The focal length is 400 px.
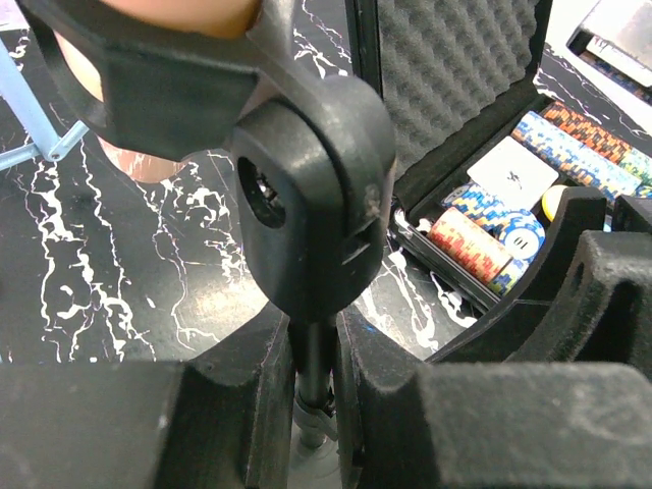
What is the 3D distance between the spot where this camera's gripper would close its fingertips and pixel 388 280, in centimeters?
22.7

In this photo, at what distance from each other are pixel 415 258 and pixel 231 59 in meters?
0.339

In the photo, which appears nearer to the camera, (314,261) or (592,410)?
(592,410)

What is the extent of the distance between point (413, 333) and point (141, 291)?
23.3 centimetres

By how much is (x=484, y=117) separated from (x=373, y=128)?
0.426m

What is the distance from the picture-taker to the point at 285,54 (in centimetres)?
6.7

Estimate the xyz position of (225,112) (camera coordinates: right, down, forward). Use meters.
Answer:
(-0.016, -0.023, 0.069)

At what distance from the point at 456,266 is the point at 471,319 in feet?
0.176

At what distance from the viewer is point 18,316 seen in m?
0.311

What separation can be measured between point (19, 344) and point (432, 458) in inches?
14.24

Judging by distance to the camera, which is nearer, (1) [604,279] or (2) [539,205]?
(1) [604,279]

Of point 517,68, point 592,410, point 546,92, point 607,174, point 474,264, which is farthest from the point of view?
point 546,92

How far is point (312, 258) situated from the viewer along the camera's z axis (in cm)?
7.3

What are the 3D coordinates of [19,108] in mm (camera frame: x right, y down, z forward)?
(-229, -107, 302)

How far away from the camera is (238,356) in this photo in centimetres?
8.1

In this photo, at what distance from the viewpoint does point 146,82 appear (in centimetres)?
6.4

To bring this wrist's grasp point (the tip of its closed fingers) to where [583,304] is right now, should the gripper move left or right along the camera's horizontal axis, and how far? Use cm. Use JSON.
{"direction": "right", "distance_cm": 5.3}

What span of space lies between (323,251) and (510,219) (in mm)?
356

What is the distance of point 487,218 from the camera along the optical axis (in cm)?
36.5

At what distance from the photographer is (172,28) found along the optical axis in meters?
0.062

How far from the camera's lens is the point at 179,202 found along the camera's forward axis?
38.2 centimetres

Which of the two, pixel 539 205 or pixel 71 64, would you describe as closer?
pixel 71 64

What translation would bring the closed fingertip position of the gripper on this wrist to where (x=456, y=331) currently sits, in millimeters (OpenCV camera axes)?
(123, 55, 199)

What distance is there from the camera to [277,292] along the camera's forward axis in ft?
0.272

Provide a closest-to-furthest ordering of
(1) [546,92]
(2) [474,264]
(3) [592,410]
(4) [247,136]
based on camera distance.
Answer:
(3) [592,410] → (4) [247,136] → (2) [474,264] → (1) [546,92]

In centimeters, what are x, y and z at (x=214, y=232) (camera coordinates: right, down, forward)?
(-9.6, -1.4, 37.0)

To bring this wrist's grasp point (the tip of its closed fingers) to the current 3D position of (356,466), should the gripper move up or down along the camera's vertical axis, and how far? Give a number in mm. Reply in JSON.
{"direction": "down", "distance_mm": 21}
